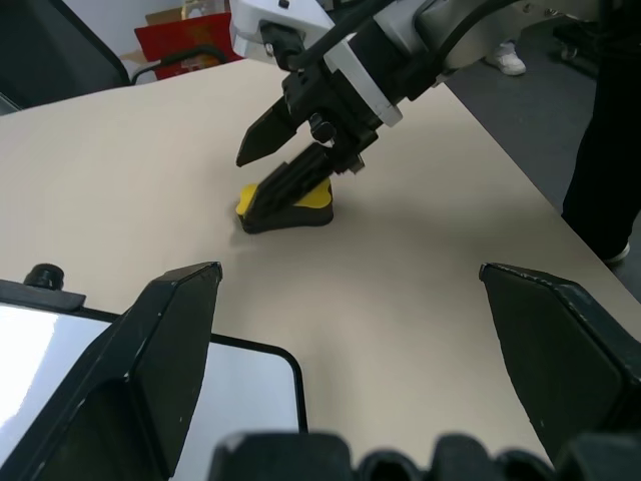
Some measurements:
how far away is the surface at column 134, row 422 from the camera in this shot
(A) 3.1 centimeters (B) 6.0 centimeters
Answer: B
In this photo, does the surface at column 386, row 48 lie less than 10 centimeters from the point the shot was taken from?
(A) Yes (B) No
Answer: B
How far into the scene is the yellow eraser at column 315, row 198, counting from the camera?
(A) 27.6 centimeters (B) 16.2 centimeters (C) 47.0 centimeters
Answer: A
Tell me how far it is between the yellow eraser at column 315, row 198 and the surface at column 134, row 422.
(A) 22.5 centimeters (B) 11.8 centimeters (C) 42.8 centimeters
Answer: A
